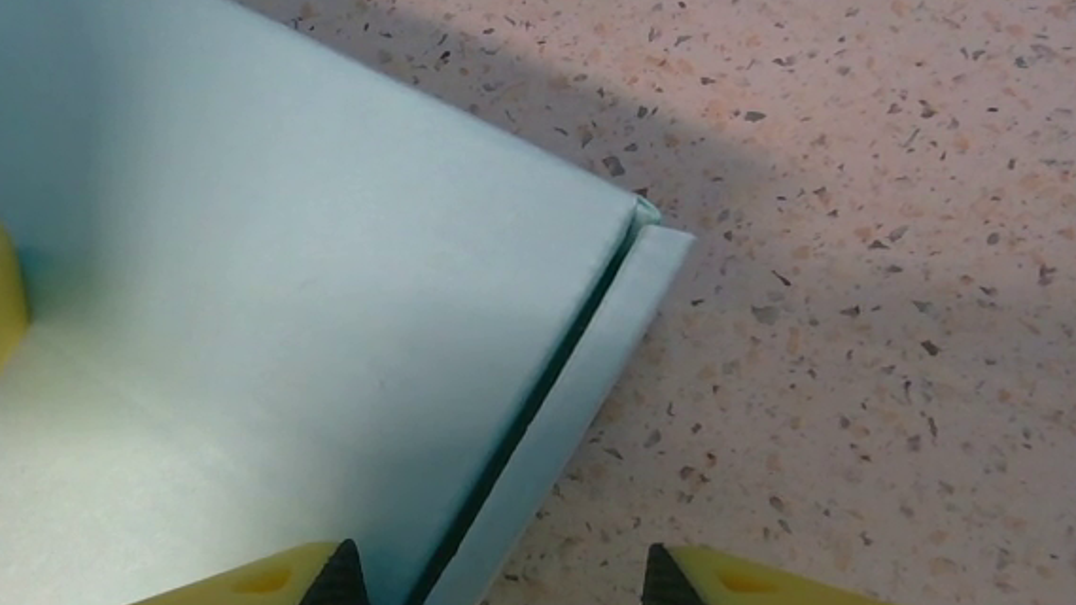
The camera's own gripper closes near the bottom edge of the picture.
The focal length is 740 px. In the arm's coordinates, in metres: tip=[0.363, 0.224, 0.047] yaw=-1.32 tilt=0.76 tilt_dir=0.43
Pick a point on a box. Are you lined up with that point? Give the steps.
Box: at (261, 263)
Going straight down, the gripper lands at: (506, 581)
Gap right in the image ~ -0.036 m
Gap up in the image ~ 0.044 m
Image right, in the arm's axes = (cos(yaw), sin(yaw)) = (cos(-1.32), sin(-1.32)) = (0.248, -0.969)
Image up, in the arm's axes = (-sin(yaw), cos(yaw)) = (0.969, 0.248)
Move = gap right * image right + gap up * image up = -0.036 * (0.248, -0.969) + 0.044 * (0.969, 0.248) = (0.034, 0.046) m
Target = tip + move = (0.363, 0.224) + (0.034, 0.046) = (0.397, 0.270) m
Length of the move = sqrt(0.034**2 + 0.046**2) = 0.057 m
Lined up (within 0.02 m)? 0.057 >= 0.02, so no
